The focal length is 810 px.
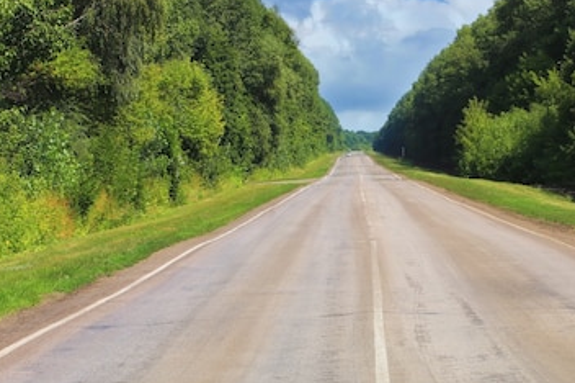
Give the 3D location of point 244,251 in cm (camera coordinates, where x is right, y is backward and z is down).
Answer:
(-108, -2073, 151)

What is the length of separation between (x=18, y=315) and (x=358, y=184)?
46905mm

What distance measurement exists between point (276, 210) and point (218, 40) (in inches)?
1465

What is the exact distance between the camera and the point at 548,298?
12275 mm

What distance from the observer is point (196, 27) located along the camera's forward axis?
64.3 metres

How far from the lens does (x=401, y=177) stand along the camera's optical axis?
240 ft

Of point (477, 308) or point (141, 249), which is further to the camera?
point (141, 249)

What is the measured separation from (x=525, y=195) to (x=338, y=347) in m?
34.1

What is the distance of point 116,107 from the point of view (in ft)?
123

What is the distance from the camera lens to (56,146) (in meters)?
32.2

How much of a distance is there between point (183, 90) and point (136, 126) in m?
11.6

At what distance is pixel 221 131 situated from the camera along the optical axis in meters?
58.5

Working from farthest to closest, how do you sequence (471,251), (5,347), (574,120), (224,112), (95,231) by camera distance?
(224,112) → (574,120) → (95,231) → (471,251) → (5,347)

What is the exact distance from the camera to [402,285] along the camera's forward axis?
1413 centimetres

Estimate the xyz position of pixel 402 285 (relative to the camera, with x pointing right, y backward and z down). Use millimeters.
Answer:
(2026, -14128, 1652)

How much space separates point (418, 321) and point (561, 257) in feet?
25.9

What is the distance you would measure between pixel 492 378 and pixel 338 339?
101 inches

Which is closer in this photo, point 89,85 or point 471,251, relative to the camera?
point 471,251

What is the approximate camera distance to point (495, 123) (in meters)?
73.4

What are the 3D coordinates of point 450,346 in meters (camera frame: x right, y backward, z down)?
(1.89, -9.29, 1.79)

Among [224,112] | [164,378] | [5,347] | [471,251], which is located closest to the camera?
[164,378]

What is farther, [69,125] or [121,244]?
[69,125]

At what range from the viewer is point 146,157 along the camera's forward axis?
4497 centimetres
